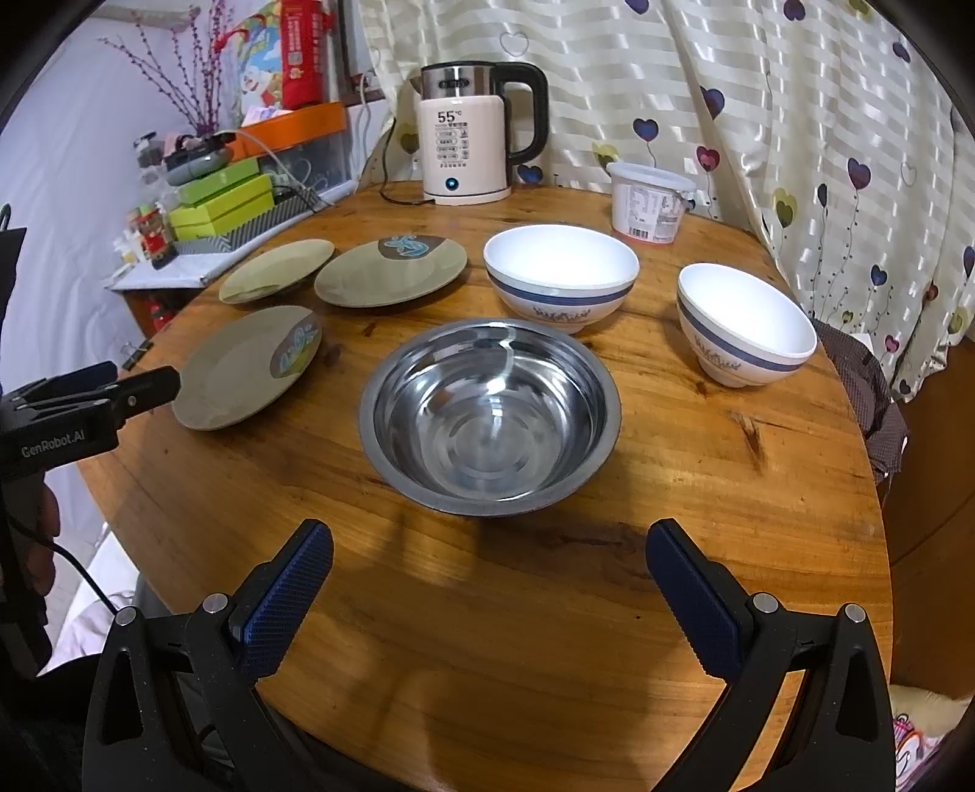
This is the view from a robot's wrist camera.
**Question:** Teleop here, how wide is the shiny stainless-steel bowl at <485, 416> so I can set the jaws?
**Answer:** 12.6cm

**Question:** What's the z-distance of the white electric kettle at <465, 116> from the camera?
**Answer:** 40.6cm

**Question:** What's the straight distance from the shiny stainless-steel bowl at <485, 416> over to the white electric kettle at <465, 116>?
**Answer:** 46.0cm

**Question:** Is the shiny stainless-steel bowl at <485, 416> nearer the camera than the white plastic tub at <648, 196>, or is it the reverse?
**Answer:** The shiny stainless-steel bowl

